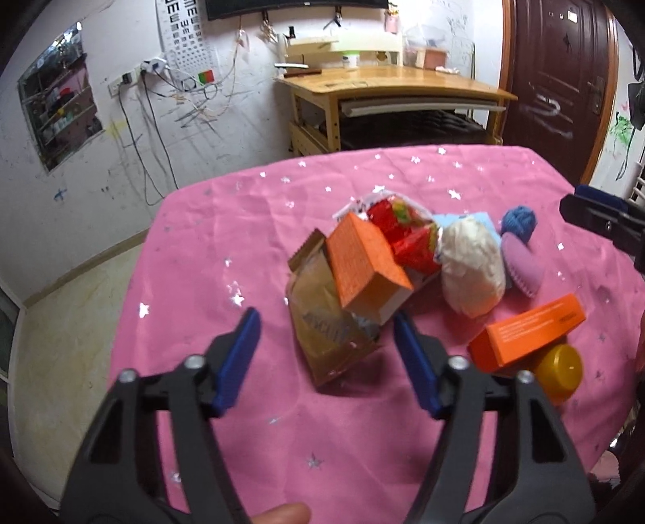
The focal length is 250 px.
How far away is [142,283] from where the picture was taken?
0.175 metres

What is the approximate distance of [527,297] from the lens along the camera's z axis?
0.450 ft

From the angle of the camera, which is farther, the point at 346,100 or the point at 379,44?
the point at 379,44

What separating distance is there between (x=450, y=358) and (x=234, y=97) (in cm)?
141.0

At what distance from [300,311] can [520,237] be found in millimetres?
177

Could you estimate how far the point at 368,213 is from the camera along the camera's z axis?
153mm

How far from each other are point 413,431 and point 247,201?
0.232m

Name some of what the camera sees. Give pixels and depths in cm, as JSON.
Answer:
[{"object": "pink starred cloth", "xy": [226, 225], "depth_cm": 21.3}, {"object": "red wrapper", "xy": [407, 238], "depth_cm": 12.8}, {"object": "purple pouch", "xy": [520, 265], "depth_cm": 13.2}, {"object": "white wad", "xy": [471, 270], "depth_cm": 11.2}, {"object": "brown wrapper", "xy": [326, 327], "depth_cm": 11.5}, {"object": "orange box", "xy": [363, 262], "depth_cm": 10.5}]

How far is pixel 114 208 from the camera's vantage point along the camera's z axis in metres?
1.123

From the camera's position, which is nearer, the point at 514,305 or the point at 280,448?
the point at 280,448

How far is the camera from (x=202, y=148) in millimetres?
1179

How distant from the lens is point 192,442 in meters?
0.041

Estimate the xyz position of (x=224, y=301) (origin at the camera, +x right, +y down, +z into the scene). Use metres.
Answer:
(-0.070, 0.032, 0.159)

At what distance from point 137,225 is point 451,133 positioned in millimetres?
1904

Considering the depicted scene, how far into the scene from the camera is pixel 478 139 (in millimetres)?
1052

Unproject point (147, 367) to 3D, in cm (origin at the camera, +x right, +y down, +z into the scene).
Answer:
(-12.2, 7.7, 12.4)

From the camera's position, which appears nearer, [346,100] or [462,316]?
[462,316]

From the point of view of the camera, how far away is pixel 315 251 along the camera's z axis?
5.45 inches
